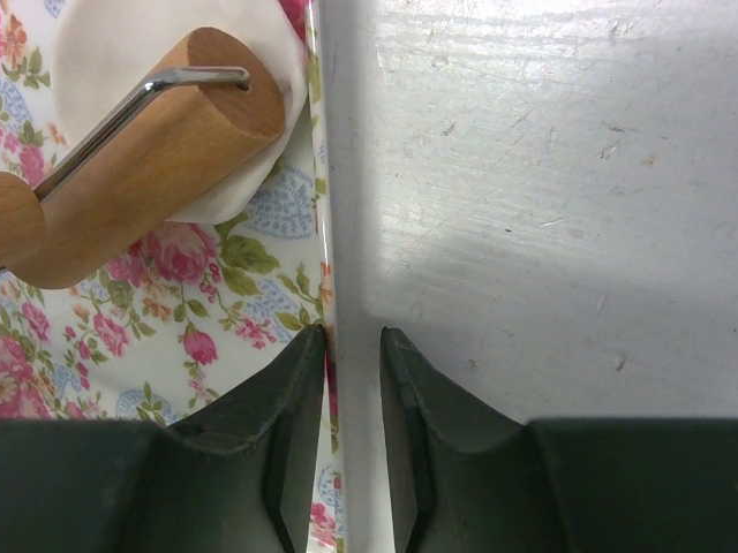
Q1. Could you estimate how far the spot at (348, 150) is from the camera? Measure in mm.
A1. 138 millimeters

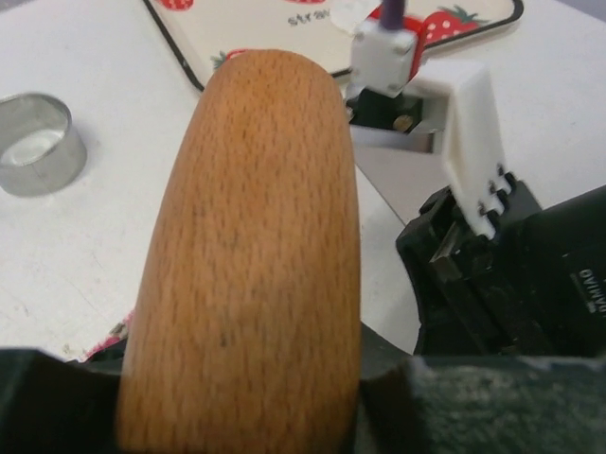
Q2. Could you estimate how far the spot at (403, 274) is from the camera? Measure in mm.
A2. 273 millimeters

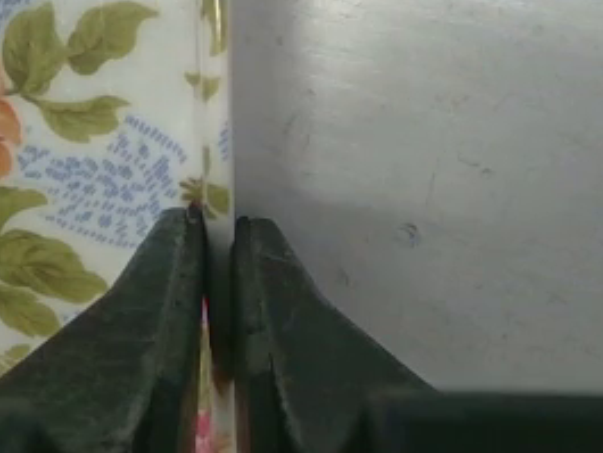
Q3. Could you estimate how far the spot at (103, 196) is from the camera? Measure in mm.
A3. 154 millimeters

